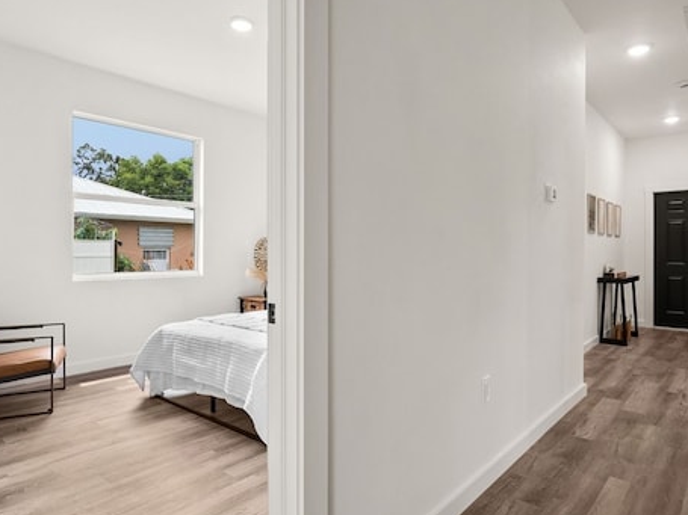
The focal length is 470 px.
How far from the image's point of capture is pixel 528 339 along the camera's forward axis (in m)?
2.61

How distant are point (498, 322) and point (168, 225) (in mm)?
3865

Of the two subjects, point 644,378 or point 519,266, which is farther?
point 644,378

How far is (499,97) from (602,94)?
3.34m

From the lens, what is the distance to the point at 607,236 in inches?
230

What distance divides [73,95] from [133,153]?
73cm

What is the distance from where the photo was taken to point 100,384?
4.00 meters

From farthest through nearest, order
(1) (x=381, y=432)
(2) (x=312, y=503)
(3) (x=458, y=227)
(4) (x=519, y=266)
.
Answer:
(4) (x=519, y=266) > (3) (x=458, y=227) > (1) (x=381, y=432) > (2) (x=312, y=503)

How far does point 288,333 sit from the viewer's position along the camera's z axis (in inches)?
52.0

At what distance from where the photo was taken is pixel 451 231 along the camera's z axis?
194 centimetres

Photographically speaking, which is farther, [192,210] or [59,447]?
[192,210]

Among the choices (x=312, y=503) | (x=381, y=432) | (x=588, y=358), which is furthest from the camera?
(x=588, y=358)

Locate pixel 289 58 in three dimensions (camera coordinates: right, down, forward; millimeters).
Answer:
(-148, -551, 1308)

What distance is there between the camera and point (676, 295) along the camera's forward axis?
634 cm

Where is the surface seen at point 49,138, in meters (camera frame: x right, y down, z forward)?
(-2.46, -1.00, 4.08)

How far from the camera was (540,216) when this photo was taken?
9.10 ft

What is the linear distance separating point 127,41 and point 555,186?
3369 mm

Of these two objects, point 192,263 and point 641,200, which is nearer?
point 192,263

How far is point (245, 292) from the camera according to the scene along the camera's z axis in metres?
5.71

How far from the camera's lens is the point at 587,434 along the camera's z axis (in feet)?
9.10

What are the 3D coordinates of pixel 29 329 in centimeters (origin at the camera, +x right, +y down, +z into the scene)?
(-257, 59, 401)

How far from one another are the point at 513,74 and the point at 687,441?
229 cm

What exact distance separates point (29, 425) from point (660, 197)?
24.8 feet
